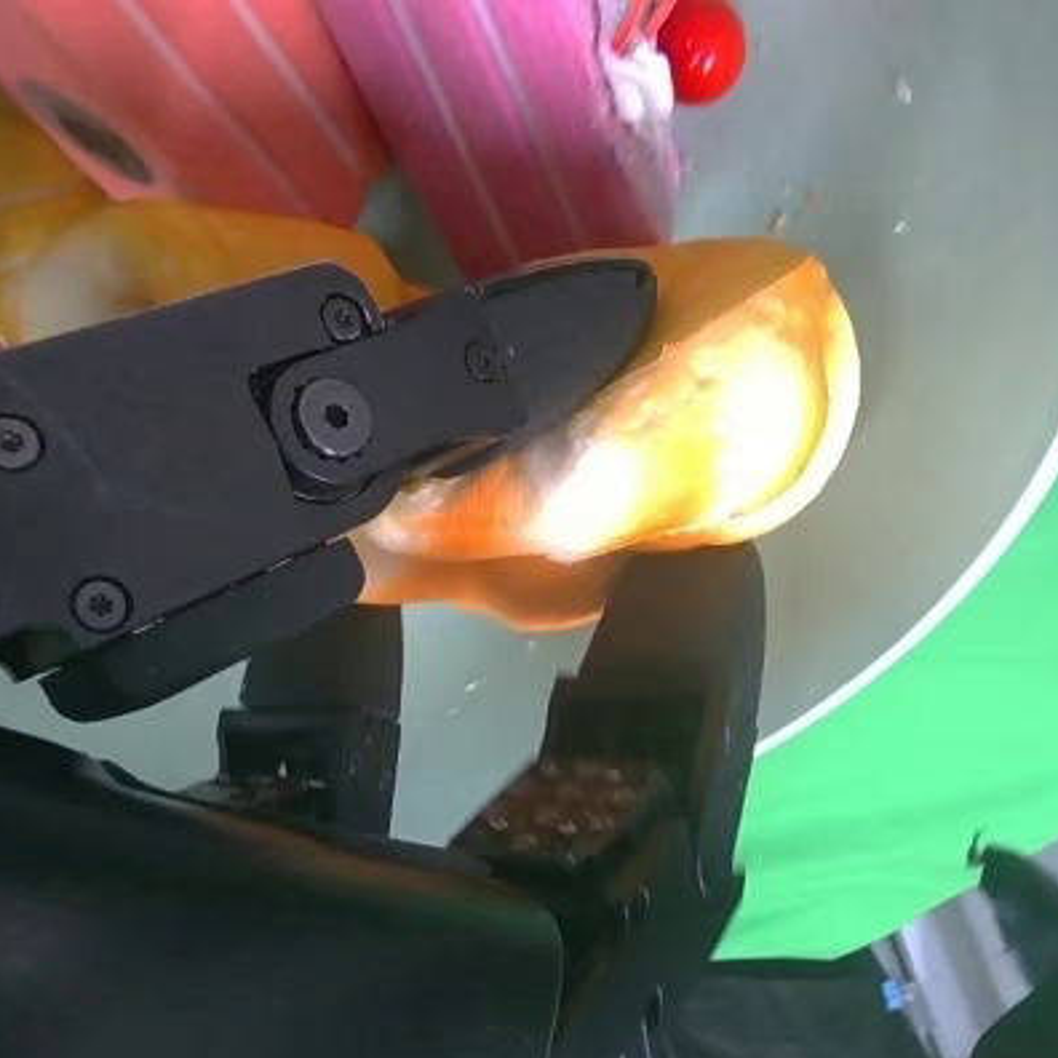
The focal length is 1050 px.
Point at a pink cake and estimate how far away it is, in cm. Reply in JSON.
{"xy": [527, 134], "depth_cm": 13.6}
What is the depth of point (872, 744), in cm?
42.1
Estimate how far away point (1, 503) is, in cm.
8.6
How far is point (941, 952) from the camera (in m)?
2.101
